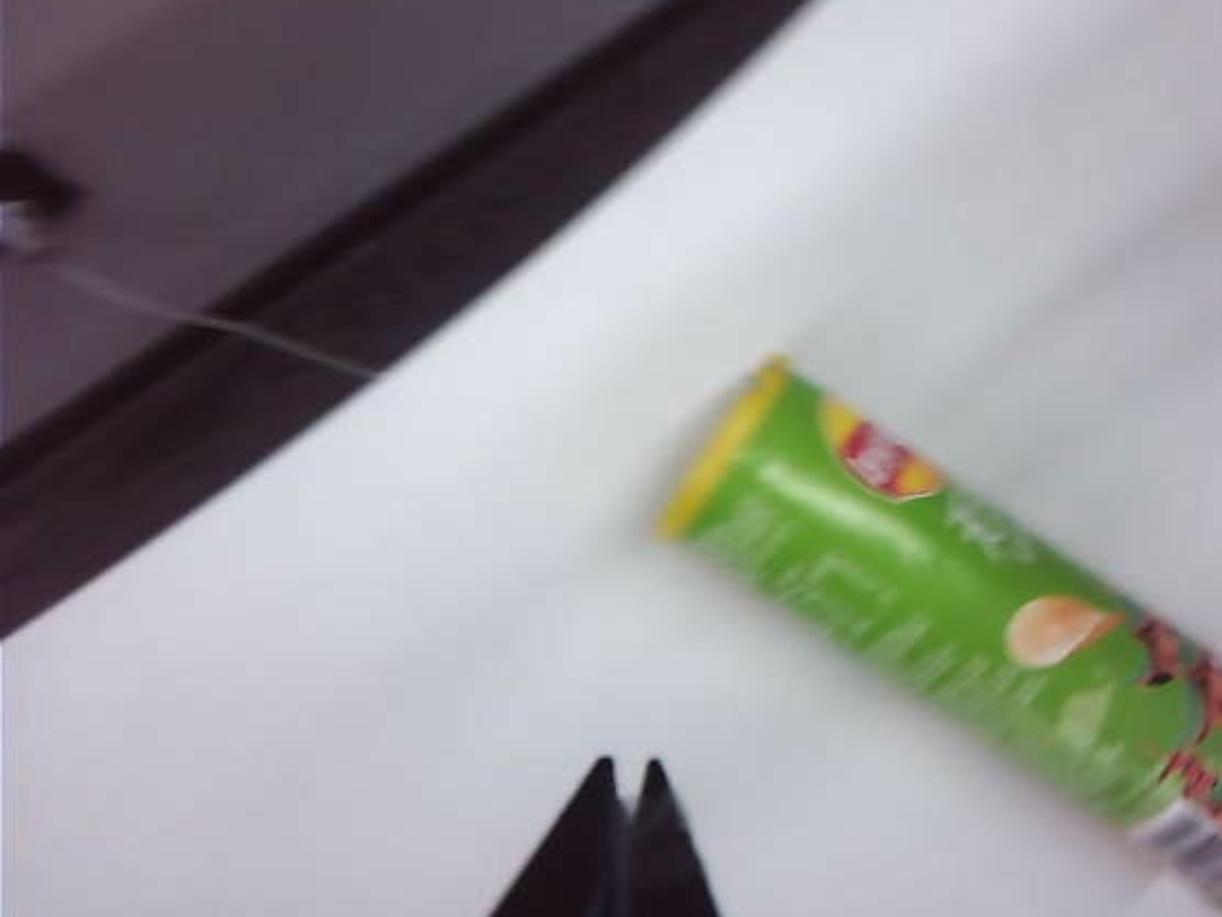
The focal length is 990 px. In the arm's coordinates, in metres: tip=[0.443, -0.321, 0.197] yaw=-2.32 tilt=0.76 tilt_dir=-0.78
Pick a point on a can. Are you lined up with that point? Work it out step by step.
Can: pixel (803, 495)
Going straight down, the gripper lands at: (664, 694)
Error right in the picture ≈ 0.037 m
Error up in the picture ≈ 0.055 m
Picture right, in the arm's axes = (cos(yaw), sin(yaw)) = (cos(-2.32), sin(-2.32)) = (-0.681, -0.732)
Picture up, in the arm's axes = (-sin(yaw), cos(yaw)) = (0.732, -0.681)
Move = error right × picture right + error up × picture up = 0.037 × (-0.681, -0.732) + 0.055 × (0.732, -0.681) = (0.015, -0.065) m
Goal = tip + move = (0.443, -0.321) + (0.015, -0.065) = (0.458, -0.386) m
Length of the move = √(0.015² + (-0.065)²) = 0.067 m
Lined up (within 0.02 m)? 0.067 ≥ 0.02, so no
